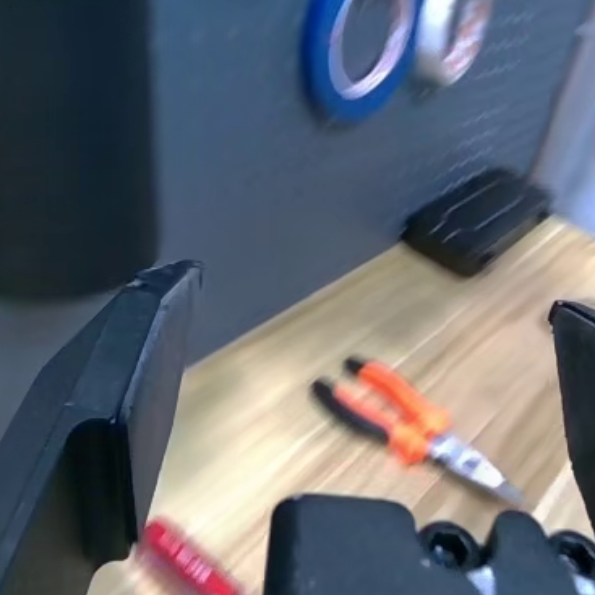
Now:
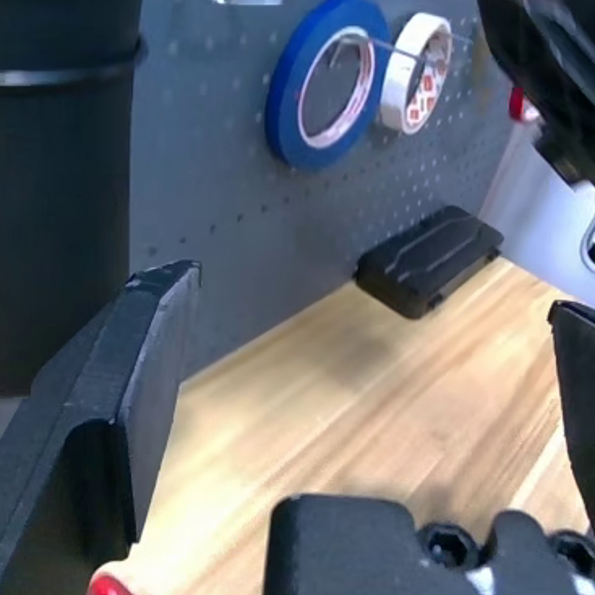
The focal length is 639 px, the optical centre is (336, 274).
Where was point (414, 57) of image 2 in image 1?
[450, 0]
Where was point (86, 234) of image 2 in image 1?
[107, 129]
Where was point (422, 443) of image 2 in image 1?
[476, 398]
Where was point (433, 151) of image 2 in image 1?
[477, 106]
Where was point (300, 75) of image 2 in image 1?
[333, 16]
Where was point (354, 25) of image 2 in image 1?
out of view
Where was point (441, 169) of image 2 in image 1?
[487, 127]
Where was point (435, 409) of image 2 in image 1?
[488, 365]
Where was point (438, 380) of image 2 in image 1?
[491, 337]
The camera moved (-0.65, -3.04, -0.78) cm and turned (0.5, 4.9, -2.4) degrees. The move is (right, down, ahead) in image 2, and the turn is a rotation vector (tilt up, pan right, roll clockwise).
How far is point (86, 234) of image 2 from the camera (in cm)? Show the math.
Match in image 1: (107, 129)
Lens distortion: small
Corrected for the turn = (107, 129) rotated by (-0.5, -4.9, 2.4) degrees = (50, 119)
Parallax in y = 119 − 234 = -115 px
Pixels from centre = 119 − 274 = -155 px
Depth = (focal length × move down − pixels from centre × move ahead) ÷ parallax = (639 × (-3.04) − (-155) × (-0.78)) ÷ (-115) = (-1942.56 − 120.9) ÷ (-115) = -2063.46 ÷ (-115) = 17.9 cm
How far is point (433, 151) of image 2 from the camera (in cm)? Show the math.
Match in image 1: (477, 106)
Lens distortion: small
Corrected for the turn = (477, 106) rotated by (-0.5, -4.9, 2.4) degrees = (427, 119)
Parallax in y = 119 − 151 = -32 px
Pixels from centre = 119 − 274 = -155 px
Depth = (focal length × move down − pixels from centre × move ahead) ÷ parallax = (639 × (-3.04) − (-155) × (-0.78)) ÷ (-32) = (-1942.56 − 120.9) ÷ (-32) = -2063.46 ÷ (-32) = 64.5 cm
